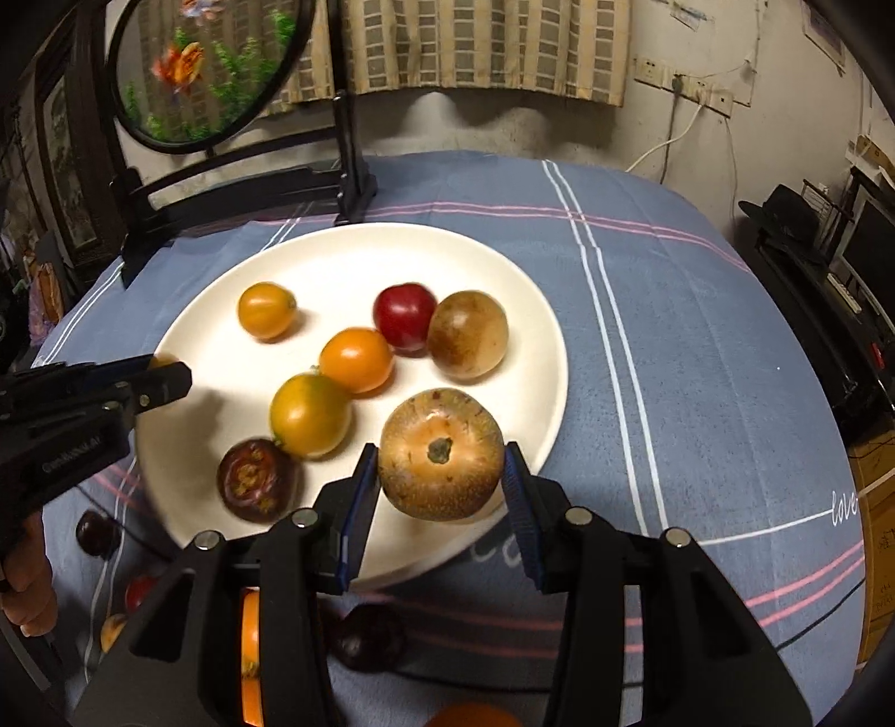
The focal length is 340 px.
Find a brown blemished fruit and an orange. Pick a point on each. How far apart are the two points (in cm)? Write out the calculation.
Brown blemished fruit: at (442, 443), depth ≈ 10.4 cm
Orange: at (358, 359), depth ≈ 16.2 cm
Gap in the image plane ≈ 4.8 cm
Depth gap = 16.2 - 10.4 = 5.8 cm
Straight-line distance = √(gap in the image plane² + depth gap²) = √(4.8² + 5.8²) = 7.5 cm
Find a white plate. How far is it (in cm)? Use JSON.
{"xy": [337, 271], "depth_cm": 24.6}
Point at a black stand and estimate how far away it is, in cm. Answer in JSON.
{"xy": [349, 185], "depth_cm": 29.0}
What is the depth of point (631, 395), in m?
0.172
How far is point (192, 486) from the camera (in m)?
0.135
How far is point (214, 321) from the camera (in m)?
0.210
